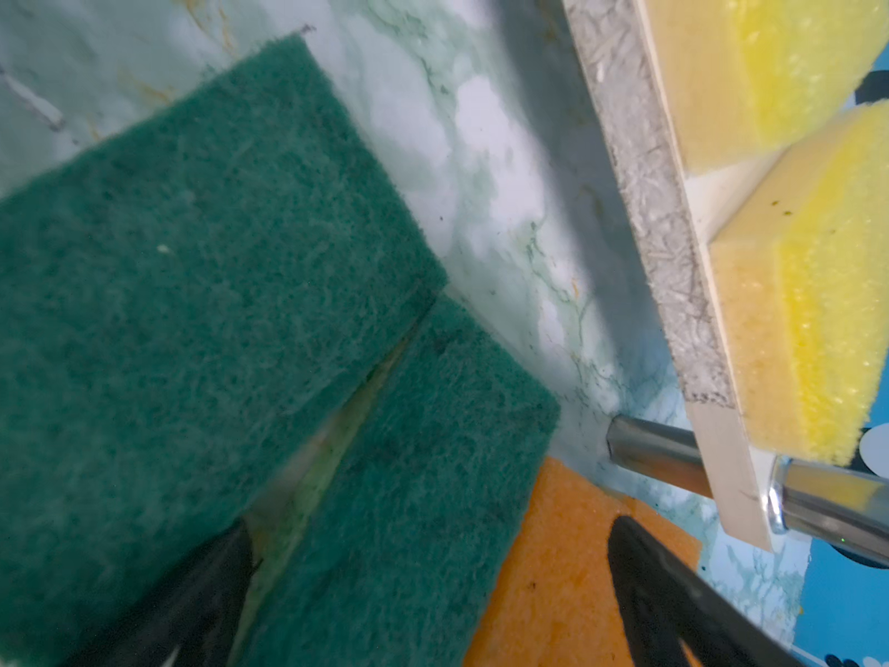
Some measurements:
left or right of the gripper, the orange sponges @ column 559, row 548?
=> Right.
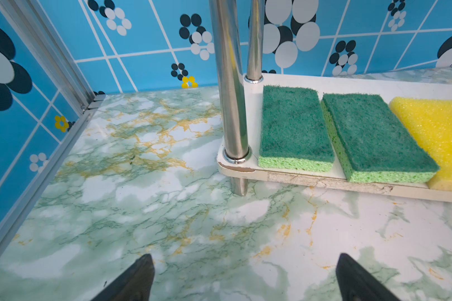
left or right of the gripper, the yellow sponges @ column 443, row 140?
=> Right.
